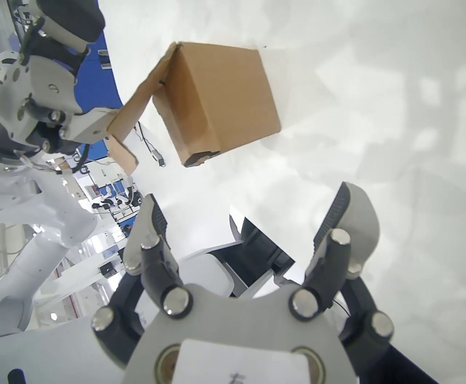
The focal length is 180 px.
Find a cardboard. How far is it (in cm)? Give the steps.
Position in the image: (212, 99)
Edge pixels: (169, 47), (201, 162)
Span in pixels = √((201 - 169)² + (162 - 47)²) = 119 px
True span ≈ 8.9 cm
Distance = focal length · true span / span in pixels = 180 · 8.9 / 119 = 13.5 cm
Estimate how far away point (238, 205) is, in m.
0.296
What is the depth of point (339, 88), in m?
0.131
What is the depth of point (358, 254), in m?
0.074
